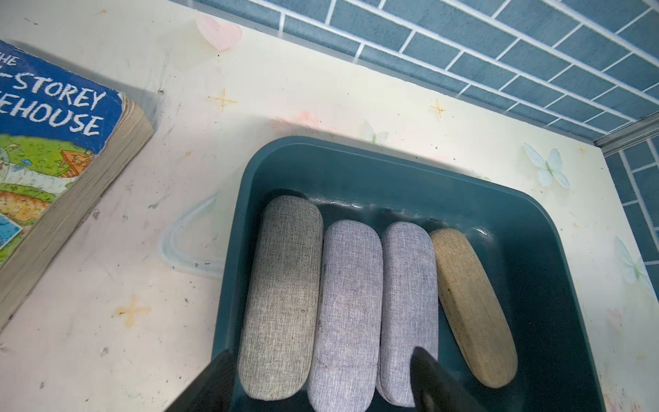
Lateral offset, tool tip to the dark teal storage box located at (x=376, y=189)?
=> Close to 5.9 cm to the right.
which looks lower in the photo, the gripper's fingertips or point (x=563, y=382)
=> Point (x=563, y=382) is lower in the photo.
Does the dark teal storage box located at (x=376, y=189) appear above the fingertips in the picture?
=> Yes.
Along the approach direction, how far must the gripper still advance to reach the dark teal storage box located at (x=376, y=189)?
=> I'd say 17.9 cm.
